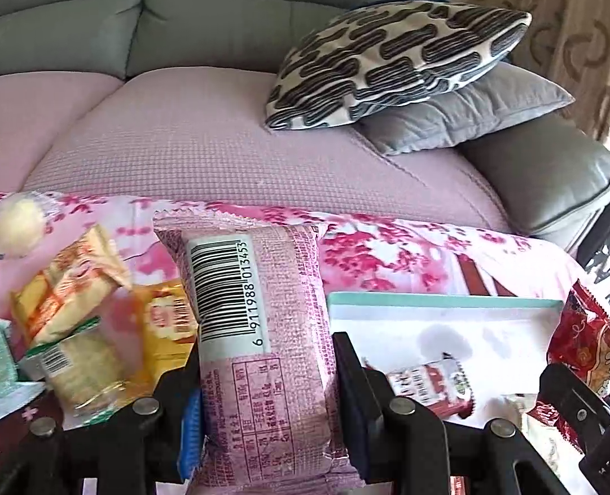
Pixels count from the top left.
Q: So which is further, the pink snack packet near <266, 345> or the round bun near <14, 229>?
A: The round bun lies farther out.
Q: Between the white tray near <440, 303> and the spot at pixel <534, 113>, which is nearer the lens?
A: The white tray near <440, 303> is the nearer one.
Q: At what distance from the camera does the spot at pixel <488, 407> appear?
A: 23.1 cm.
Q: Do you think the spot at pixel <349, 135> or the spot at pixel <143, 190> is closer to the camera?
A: The spot at pixel <143, 190>, I think.
